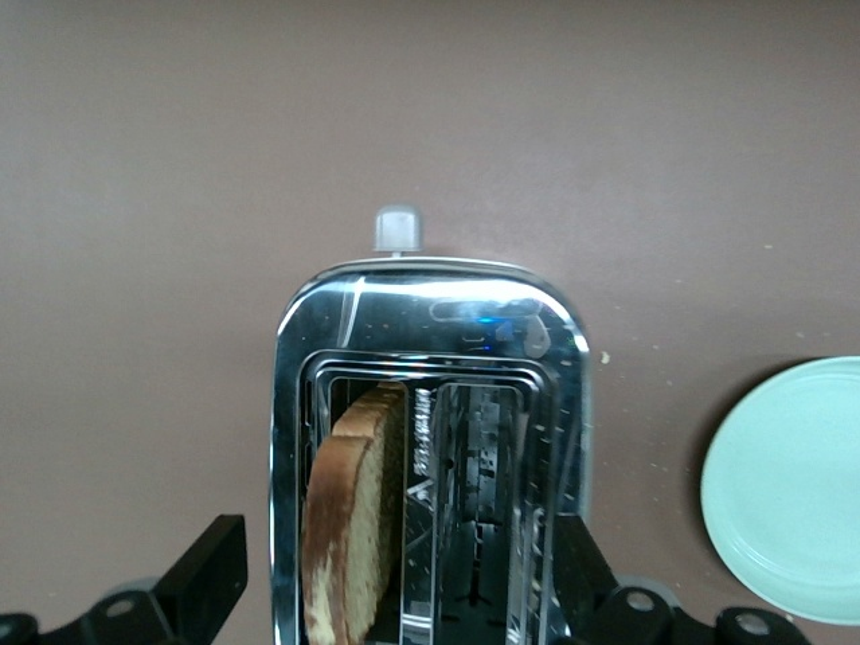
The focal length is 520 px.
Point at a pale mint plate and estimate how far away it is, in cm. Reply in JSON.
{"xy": [781, 476], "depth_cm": 39.2}
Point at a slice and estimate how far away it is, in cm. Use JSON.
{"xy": [351, 527], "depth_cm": 20.7}
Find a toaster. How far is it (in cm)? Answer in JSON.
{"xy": [481, 343], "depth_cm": 23.2}
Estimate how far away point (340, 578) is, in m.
0.20
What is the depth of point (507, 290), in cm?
23.0
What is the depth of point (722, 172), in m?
0.38
